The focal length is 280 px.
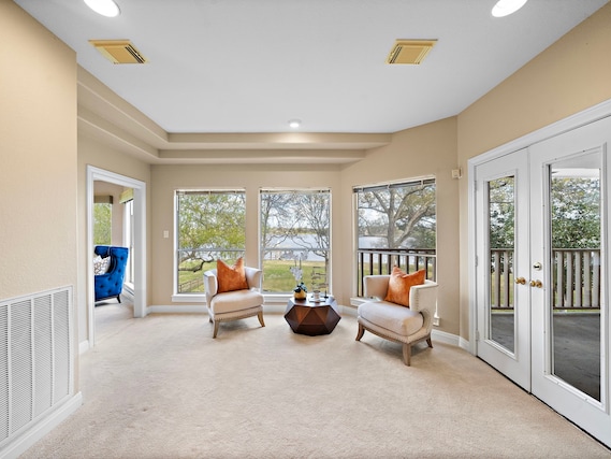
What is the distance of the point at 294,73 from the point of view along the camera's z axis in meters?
2.34

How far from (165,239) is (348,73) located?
367 cm

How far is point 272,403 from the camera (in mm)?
2101

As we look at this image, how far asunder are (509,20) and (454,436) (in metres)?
2.66

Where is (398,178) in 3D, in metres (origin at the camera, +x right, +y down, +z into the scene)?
(1.26, -0.68, 3.81)

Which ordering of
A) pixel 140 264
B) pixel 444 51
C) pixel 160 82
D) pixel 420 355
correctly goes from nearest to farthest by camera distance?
pixel 444 51 → pixel 160 82 → pixel 420 355 → pixel 140 264

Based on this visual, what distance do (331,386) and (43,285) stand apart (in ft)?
7.31

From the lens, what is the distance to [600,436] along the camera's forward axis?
1.77 metres

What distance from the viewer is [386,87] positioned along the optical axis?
2.61 m

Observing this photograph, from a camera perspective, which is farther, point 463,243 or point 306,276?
point 306,276

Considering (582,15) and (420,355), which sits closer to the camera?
(582,15)

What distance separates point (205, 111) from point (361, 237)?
9.09 feet

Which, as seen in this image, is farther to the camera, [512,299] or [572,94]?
[512,299]

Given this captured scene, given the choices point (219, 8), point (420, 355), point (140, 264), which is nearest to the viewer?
point (219, 8)

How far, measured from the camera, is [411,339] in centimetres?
278

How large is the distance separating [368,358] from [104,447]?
2.22m

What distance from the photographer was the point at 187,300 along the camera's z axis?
4428mm

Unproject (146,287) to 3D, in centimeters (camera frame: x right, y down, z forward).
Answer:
(-251, 91, 432)

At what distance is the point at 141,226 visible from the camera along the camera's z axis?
4224mm

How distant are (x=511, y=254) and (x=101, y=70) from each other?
12.7 ft

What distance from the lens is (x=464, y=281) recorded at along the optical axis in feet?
10.2

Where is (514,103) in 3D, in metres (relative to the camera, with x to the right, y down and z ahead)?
(1.78, -1.07, 2.42)

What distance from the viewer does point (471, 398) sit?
2.20 metres
